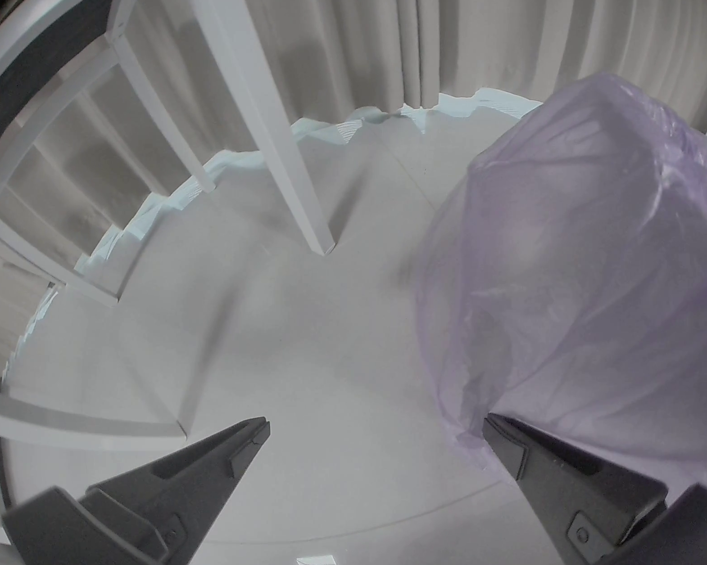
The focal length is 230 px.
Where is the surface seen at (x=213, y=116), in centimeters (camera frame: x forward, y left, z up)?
(42.3, 31.8, 38.0)

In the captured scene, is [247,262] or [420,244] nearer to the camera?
[420,244]

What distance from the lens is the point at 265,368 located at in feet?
0.851

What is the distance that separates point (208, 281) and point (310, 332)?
208mm

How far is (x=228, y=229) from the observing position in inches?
15.68

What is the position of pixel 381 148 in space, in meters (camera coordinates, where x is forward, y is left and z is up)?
(0.444, -0.053, 0.276)

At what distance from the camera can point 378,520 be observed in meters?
0.159

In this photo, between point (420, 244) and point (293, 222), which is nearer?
point (420, 244)

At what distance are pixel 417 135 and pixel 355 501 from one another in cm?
63.0

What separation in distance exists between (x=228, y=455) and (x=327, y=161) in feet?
1.618

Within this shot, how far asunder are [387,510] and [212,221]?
21.04 inches

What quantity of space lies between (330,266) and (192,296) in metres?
0.237

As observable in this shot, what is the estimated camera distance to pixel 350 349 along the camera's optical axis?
10.01 inches

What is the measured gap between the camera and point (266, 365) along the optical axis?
26.2 centimetres

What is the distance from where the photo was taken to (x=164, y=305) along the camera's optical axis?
344 millimetres

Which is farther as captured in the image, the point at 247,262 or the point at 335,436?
the point at 247,262

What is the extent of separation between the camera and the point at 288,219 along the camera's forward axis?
1.241 feet

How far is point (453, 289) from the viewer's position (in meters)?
0.269

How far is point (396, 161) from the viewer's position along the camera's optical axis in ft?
1.355

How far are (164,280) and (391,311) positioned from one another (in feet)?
1.373

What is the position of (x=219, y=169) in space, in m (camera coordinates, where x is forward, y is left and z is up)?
(0.531, 0.345, 0.296)

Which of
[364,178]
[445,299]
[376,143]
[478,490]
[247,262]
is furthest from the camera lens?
[376,143]

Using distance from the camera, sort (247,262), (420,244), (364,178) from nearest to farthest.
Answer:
(420,244), (247,262), (364,178)
